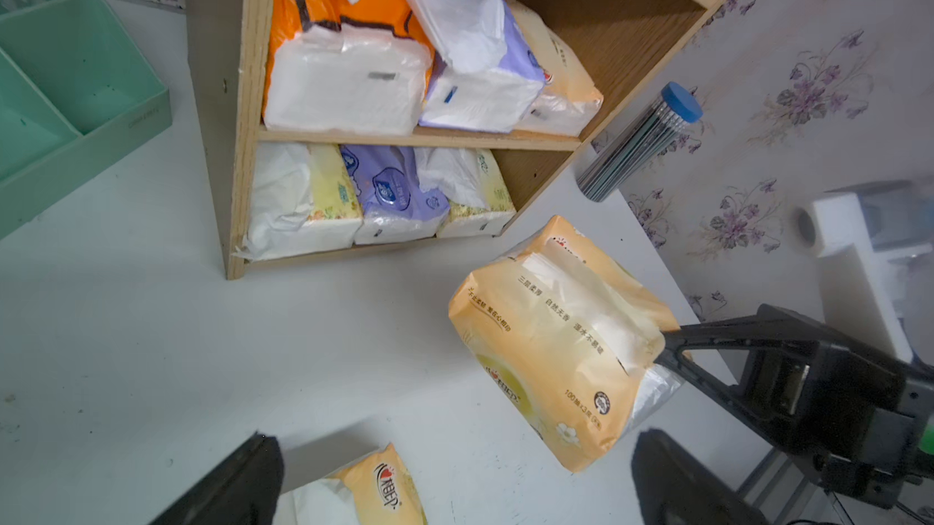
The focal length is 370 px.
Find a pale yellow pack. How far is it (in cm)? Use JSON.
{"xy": [561, 323], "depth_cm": 21.9}
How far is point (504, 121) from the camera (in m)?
0.304
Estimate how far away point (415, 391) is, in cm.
35.3
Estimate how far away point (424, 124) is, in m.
0.267
